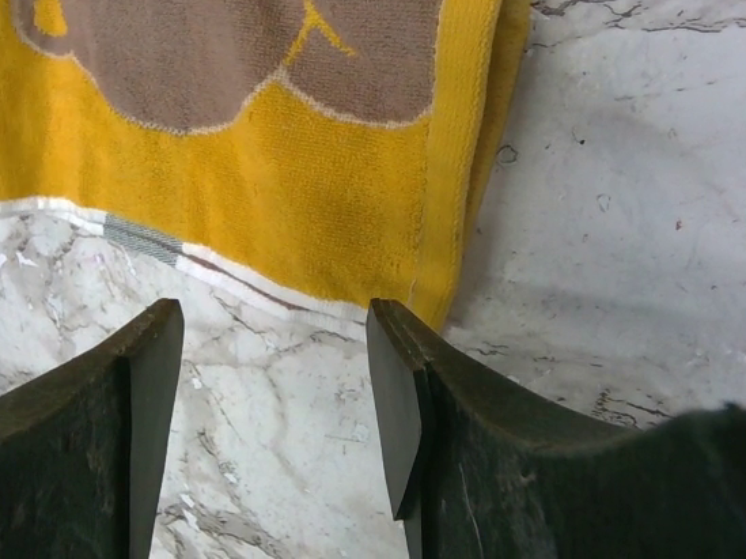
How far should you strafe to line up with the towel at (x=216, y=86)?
Measured left/right from the fingertips, the towel sits 2.2 cm to the left.
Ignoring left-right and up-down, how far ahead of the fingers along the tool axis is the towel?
The forward distance from the fingertips along the gripper's axis to the towel is 9.0 cm.
